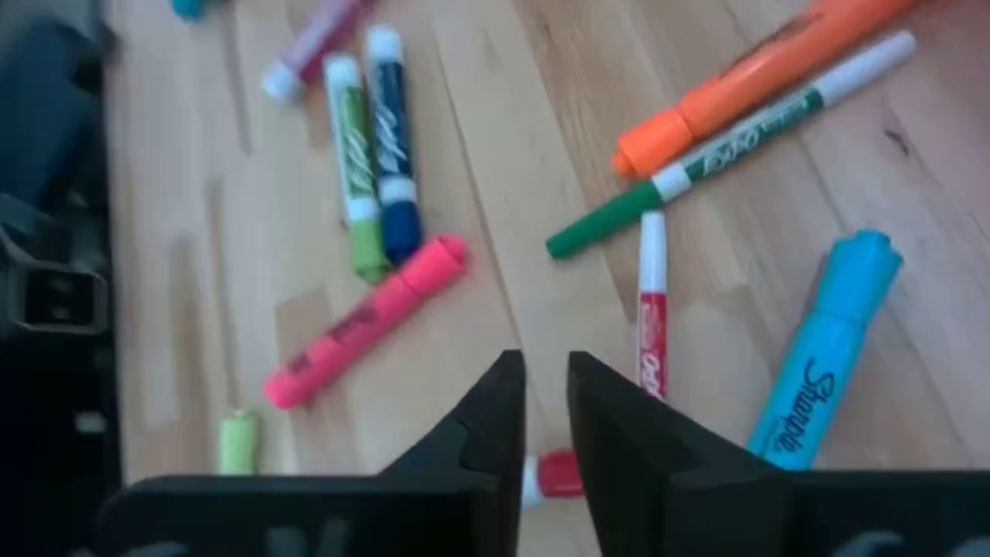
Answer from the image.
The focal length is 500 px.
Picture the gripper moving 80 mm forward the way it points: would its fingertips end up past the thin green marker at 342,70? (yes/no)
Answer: no
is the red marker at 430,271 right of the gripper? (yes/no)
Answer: no
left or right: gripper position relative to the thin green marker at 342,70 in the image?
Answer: right
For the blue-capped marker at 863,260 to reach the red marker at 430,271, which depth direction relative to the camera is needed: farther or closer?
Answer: farther
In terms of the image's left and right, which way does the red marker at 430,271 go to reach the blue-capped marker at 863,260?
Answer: right
